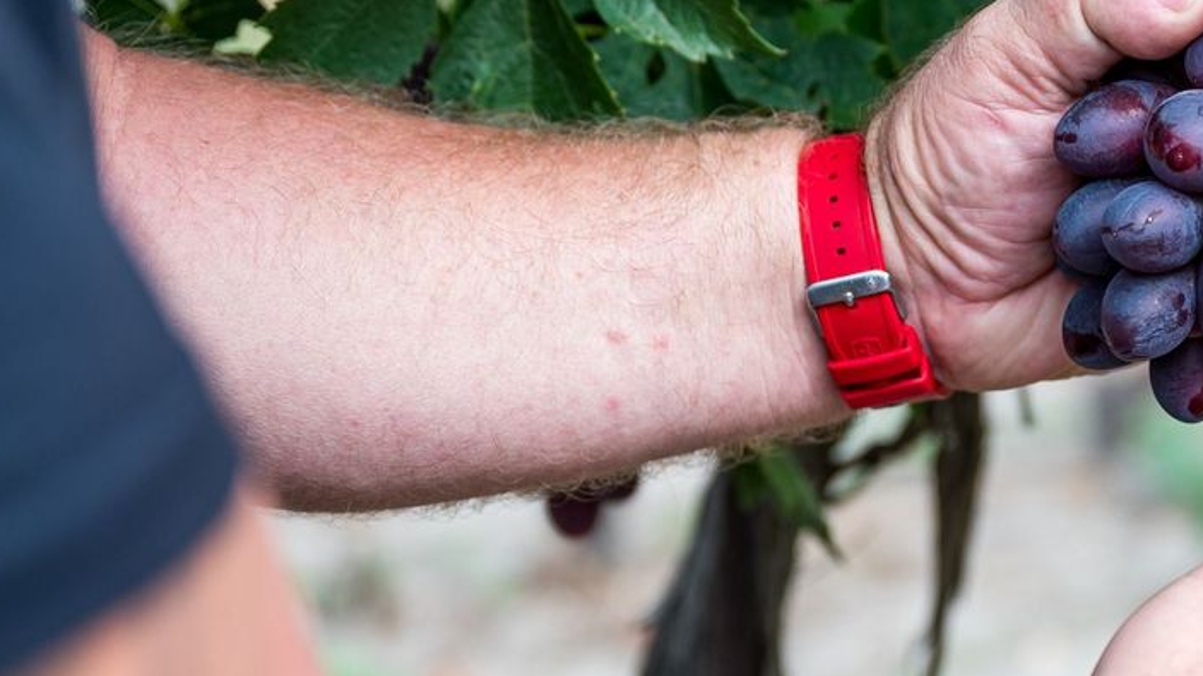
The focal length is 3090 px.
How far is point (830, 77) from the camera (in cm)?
87.6
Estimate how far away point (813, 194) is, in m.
0.804
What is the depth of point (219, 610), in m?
0.500
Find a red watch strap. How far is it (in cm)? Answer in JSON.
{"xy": [854, 281], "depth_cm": 79.2}
